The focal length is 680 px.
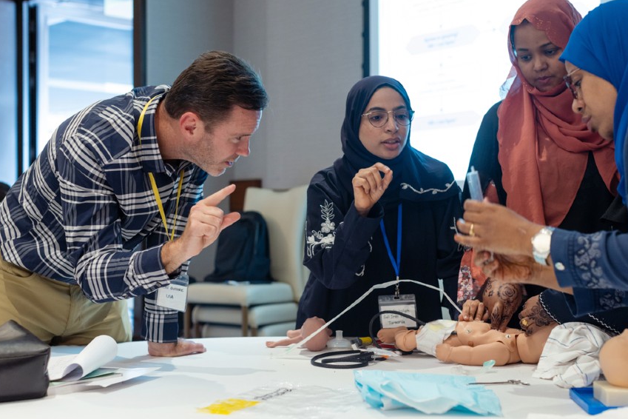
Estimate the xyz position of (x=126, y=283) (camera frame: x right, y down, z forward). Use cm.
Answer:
(-44, 17, 159)

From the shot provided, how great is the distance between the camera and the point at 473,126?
12.5 ft

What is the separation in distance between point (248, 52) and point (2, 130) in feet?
7.87

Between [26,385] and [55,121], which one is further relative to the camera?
[55,121]

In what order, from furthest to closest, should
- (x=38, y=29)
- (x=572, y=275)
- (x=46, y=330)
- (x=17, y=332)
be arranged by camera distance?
(x=38, y=29)
(x=46, y=330)
(x=17, y=332)
(x=572, y=275)

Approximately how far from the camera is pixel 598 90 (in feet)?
4.21

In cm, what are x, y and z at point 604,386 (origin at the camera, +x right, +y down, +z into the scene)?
(51, 31, 118)

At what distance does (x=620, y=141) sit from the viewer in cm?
124

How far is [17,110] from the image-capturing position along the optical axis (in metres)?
6.23

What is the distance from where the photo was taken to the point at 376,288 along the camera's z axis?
6.59 feet

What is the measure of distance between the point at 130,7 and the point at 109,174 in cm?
542

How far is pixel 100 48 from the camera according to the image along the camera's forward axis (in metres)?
6.85

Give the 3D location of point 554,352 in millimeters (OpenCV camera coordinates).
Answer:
(492, 293, 1384)

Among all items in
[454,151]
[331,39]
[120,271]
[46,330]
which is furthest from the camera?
[331,39]

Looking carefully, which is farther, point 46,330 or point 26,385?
point 46,330

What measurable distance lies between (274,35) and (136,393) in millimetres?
4239

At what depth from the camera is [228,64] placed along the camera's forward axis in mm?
1877

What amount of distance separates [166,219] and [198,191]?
15 centimetres

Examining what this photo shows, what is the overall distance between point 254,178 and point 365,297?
363 centimetres

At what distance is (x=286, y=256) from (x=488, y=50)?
189 cm

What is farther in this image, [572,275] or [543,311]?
[543,311]

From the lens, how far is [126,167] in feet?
5.64

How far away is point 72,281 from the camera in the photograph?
1.89 m
